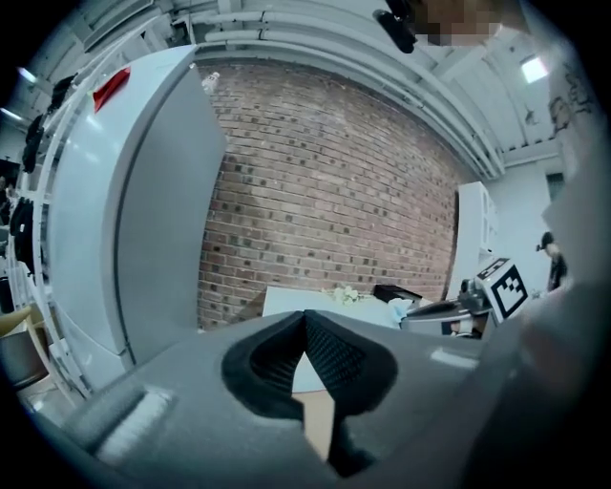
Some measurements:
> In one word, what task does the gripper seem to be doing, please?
Grasping
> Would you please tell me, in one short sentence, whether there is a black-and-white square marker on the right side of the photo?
Yes, there is a black-and-white square marker on the right side.
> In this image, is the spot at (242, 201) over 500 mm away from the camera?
yes
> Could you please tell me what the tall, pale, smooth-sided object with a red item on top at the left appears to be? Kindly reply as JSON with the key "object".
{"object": "refrigerator"}
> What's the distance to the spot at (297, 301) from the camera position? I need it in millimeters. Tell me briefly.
683 mm or so.
